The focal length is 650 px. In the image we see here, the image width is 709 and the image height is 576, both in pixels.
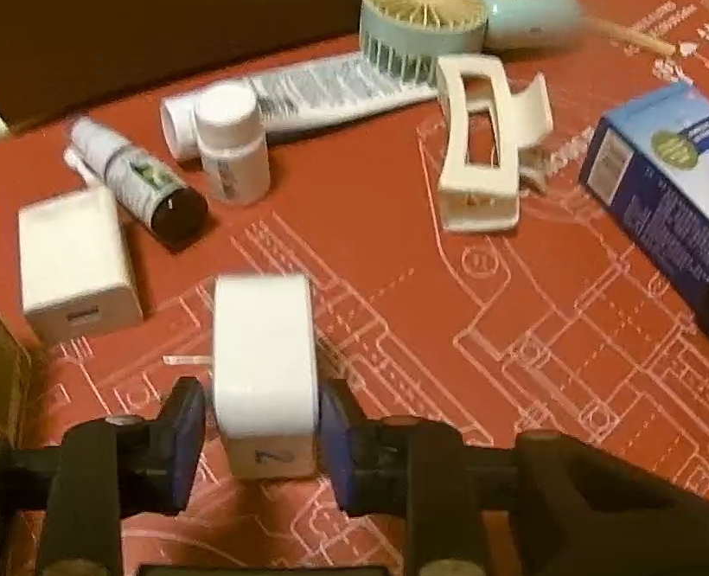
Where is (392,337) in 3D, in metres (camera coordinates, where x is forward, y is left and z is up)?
(0.233, -0.014, -0.018)

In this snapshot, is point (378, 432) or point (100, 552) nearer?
point (100, 552)

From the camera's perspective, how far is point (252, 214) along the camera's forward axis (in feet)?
0.86

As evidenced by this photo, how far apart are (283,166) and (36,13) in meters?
0.13

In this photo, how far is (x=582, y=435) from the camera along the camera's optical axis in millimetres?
214

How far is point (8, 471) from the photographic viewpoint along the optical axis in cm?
8.6

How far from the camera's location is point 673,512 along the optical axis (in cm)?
7.2

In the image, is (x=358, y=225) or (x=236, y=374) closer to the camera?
(x=236, y=374)

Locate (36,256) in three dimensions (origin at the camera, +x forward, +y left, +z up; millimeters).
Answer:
(216, 116, 10)

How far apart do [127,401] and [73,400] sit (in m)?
0.02

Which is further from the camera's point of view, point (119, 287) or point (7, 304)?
point (7, 304)

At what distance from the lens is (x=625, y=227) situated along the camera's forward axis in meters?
0.26

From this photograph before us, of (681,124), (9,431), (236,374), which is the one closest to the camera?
(236,374)

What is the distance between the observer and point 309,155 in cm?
28.3

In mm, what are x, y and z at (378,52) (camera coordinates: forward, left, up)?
(298, -13, 113)

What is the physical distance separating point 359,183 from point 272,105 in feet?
0.17

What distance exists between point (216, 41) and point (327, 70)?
58mm

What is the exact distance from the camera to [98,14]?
0.842 ft

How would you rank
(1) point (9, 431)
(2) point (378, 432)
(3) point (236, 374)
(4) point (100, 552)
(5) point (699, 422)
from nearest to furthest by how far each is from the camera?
(4) point (100, 552) → (2) point (378, 432) → (3) point (236, 374) → (1) point (9, 431) → (5) point (699, 422)

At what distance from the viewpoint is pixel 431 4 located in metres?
0.29

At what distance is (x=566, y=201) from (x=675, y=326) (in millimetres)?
74

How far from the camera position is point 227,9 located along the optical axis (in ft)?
0.94
